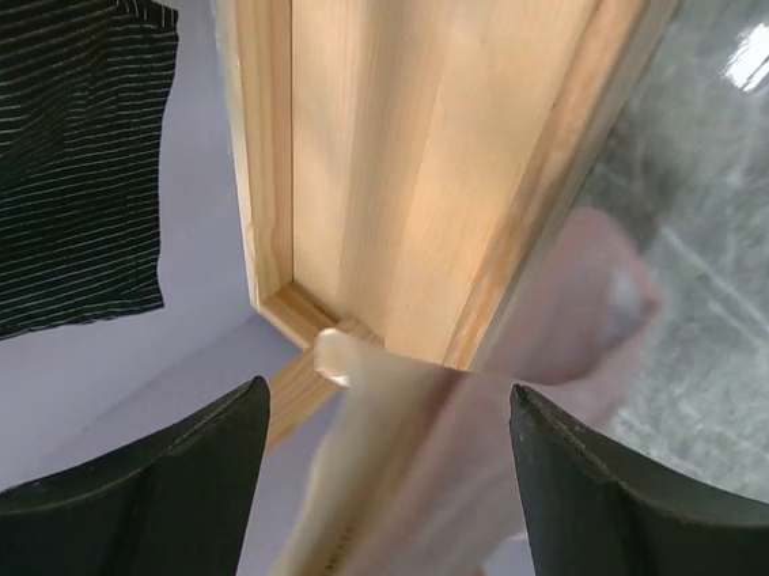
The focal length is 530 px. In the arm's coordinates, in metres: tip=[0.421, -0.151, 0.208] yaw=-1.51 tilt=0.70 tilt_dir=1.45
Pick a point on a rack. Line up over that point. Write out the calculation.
Rack: at (385, 163)
Where the gripper would land: (655, 154)
Offset right in the image ≈ -0.172 m
Offset up in the image ≈ -0.058 m
Image right, in the arm's axes = (cos(yaw), sin(yaw)) = (cos(-1.51), sin(-1.51)) = (0.061, -0.998)
Image up, in the arm's axes = (-sin(yaw), cos(yaw)) = (0.998, 0.061)
Move = offset right * image right + offset up * image up = -0.172 * (0.061, -0.998) + (-0.058) * (0.998, 0.061) = (-0.068, 0.168) m
Target = tip + move = (0.421, -0.151) + (-0.068, 0.168) = (0.353, 0.017) m
Length of the move = sqrt((-0.068)^2 + 0.168^2) = 0.181 m
Already lined up (within 0.02 m)? 0.181 >= 0.02, so no
